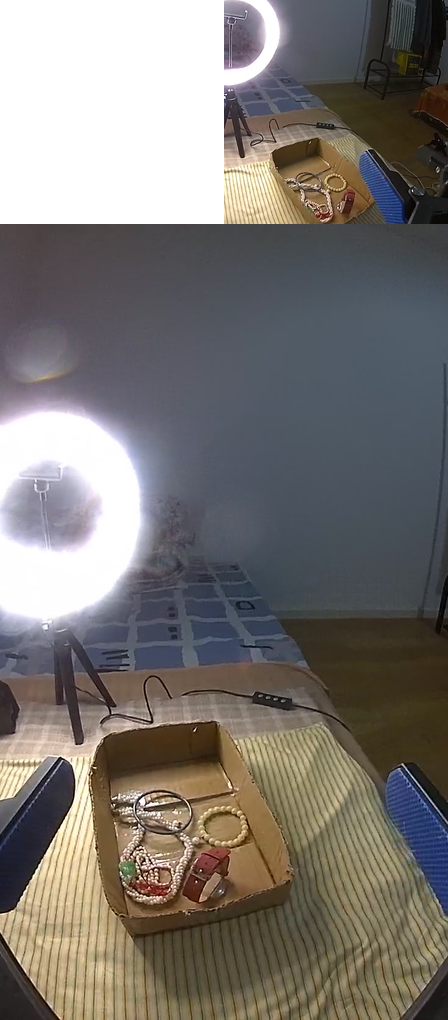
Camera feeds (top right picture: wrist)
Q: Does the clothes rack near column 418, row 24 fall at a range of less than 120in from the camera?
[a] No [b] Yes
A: [b]
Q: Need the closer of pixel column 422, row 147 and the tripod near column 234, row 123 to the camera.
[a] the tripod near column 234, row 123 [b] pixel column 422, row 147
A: [b]
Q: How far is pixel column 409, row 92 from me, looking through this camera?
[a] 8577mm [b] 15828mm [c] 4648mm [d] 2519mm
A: [d]
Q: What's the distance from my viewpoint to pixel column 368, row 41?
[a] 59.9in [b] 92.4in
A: [b]
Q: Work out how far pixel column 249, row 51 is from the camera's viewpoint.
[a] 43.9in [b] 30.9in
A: [a]
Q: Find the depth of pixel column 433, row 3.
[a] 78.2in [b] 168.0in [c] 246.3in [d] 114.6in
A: [a]
